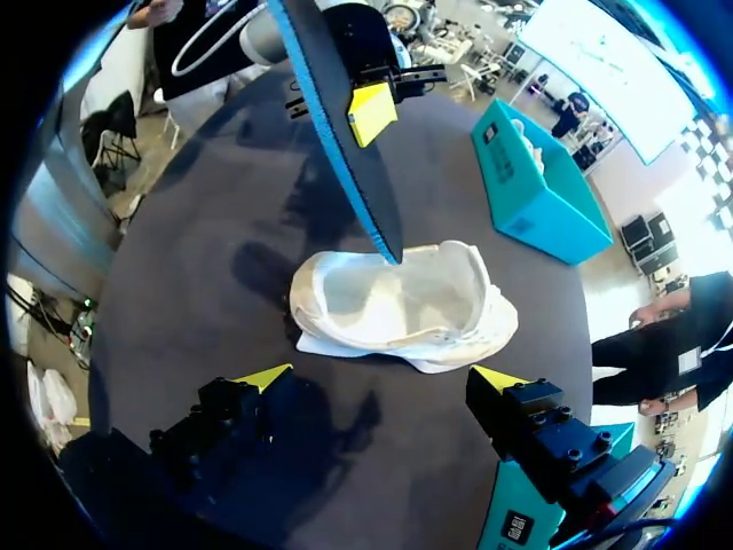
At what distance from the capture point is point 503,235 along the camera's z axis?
425 mm

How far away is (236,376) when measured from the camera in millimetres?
217

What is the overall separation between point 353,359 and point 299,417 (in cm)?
9.3

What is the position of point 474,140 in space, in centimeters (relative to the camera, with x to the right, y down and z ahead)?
(24.8, -38.0, 53.5)

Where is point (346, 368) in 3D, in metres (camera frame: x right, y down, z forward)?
(-0.041, 0.098, 0.259)

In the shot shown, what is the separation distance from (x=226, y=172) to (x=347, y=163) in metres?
0.36

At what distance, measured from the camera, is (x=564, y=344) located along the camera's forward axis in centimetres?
37.9

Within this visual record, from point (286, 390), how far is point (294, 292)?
10.0cm

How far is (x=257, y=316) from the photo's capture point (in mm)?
250

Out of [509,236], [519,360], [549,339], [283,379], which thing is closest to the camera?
[283,379]

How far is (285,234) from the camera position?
0.974 feet

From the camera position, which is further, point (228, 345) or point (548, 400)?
point (228, 345)

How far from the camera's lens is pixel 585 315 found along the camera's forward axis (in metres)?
0.44

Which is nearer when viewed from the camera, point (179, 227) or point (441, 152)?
point (179, 227)

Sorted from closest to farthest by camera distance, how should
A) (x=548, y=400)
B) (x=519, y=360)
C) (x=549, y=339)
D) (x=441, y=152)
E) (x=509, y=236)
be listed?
(x=548, y=400)
(x=519, y=360)
(x=549, y=339)
(x=509, y=236)
(x=441, y=152)

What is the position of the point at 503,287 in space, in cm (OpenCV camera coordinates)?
(20.6, 0.9, 37.6)

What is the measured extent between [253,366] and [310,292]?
0.14m

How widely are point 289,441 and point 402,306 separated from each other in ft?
0.66

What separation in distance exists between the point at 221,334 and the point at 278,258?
0.388 feet

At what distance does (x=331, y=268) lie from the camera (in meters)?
0.19

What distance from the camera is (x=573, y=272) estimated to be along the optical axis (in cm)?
48.0

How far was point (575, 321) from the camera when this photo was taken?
41.7cm
